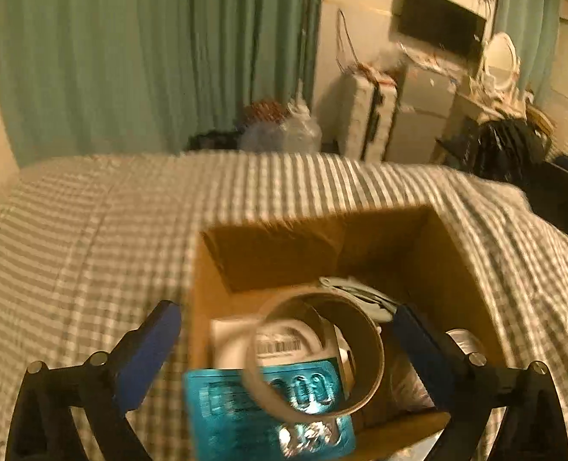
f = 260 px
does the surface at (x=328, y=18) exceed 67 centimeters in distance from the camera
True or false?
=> True
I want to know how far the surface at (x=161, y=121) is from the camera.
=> ~142.3 centimeters
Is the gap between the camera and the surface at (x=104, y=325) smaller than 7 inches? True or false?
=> False
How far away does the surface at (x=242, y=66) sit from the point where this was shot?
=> ~182.8 centimeters
